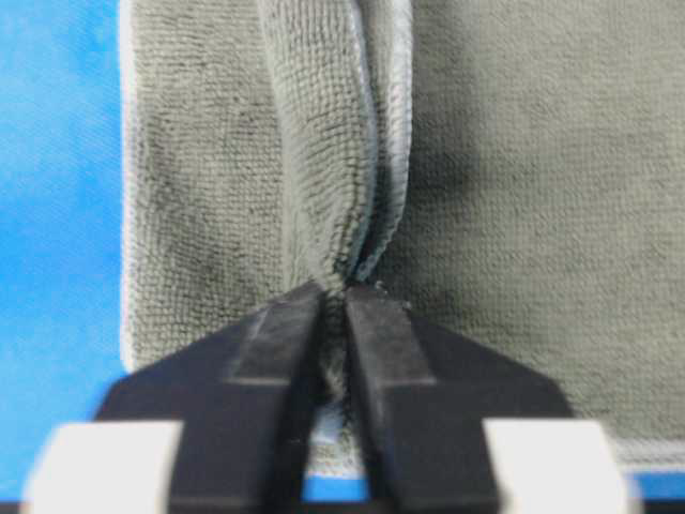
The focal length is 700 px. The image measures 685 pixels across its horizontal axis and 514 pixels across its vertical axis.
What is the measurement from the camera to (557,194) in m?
0.178

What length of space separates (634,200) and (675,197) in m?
0.011

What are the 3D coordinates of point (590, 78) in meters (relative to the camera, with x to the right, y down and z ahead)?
(0.065, -0.049, 0.180)

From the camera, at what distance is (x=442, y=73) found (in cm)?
18.2

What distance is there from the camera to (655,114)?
0.588 feet

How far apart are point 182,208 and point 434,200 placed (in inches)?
2.55

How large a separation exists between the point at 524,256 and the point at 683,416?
0.056m

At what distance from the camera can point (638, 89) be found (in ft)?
0.590

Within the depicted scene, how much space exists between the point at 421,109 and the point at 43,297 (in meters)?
0.121

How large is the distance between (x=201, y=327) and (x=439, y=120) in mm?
81

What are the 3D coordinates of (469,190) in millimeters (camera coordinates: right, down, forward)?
(34, -20, 179)

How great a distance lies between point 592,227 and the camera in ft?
0.583

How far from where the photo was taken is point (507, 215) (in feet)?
0.586

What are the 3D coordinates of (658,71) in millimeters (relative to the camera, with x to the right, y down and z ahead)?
(83, -51, 180)

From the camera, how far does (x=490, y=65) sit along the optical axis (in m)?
0.182

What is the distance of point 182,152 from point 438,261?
72 millimetres

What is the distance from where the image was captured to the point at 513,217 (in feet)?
0.586

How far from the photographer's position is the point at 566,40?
182mm
